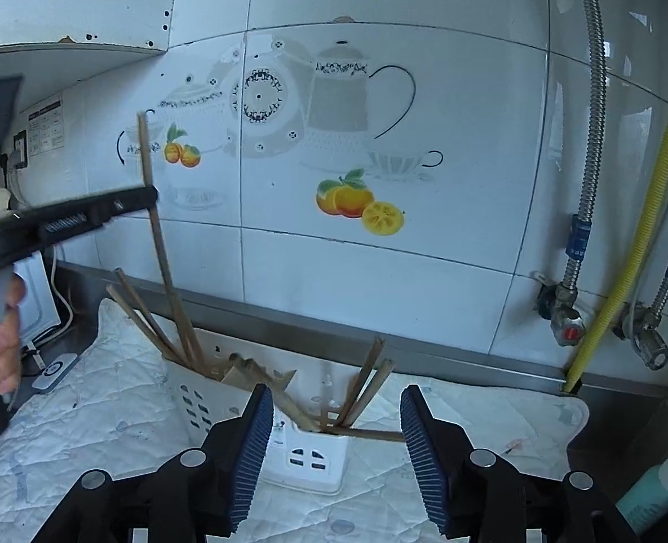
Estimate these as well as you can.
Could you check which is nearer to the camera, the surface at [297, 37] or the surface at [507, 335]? The surface at [297, 37].
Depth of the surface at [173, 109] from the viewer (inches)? 15.4 in.
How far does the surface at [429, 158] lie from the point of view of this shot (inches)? 13.1 in.
